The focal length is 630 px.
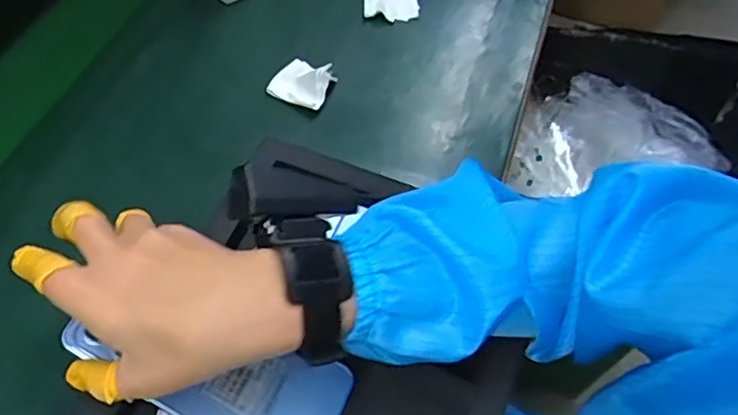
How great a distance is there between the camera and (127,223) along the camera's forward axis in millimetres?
355

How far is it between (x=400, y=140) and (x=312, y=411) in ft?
0.80

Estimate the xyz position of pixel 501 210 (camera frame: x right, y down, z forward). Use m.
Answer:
(0.069, 0.001, 0.351)

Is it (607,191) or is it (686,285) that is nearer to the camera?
(686,285)

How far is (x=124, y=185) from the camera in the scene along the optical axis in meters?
0.50

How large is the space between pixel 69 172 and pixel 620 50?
0.66m

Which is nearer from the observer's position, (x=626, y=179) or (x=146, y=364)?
(x=146, y=364)

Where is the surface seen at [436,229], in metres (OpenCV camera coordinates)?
(0.033, 0.010, 0.327)

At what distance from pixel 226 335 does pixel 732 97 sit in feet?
2.24

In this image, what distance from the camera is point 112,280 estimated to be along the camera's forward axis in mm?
311

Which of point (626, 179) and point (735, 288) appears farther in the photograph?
point (626, 179)

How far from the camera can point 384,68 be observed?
586mm

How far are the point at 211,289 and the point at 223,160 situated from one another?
224 mm

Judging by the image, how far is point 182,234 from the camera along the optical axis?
0.33 m

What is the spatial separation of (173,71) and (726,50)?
637 mm

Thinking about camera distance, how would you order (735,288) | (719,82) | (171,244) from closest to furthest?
(735,288)
(171,244)
(719,82)

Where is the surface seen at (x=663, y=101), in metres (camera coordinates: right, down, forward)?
(0.354, -0.131, 0.817)

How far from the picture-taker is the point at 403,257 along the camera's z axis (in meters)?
0.34

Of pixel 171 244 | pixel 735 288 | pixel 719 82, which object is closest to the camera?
pixel 735 288

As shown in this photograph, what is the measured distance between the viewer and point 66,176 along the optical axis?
0.49 metres

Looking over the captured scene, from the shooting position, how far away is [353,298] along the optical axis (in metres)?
0.32

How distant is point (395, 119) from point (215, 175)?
166mm

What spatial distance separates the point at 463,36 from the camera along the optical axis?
1.993 ft
